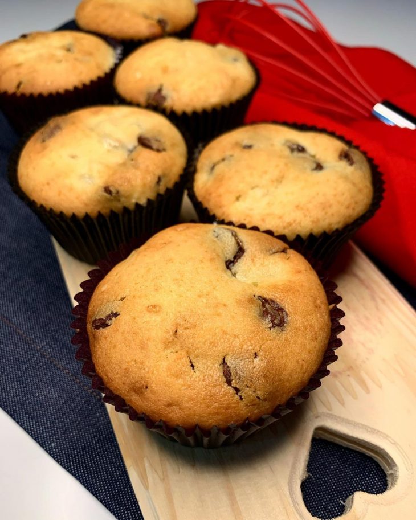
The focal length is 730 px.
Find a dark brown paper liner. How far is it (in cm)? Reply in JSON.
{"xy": [196, 431], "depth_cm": 18.1}
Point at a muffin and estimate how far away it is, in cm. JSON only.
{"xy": [206, 328], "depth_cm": 18.3}
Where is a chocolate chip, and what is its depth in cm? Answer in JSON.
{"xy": [238, 244], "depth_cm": 20.4}
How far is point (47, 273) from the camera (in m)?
0.26
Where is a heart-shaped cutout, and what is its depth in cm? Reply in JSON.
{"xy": [338, 478], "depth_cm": 20.4}
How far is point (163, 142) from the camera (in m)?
0.25
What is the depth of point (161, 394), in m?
0.18
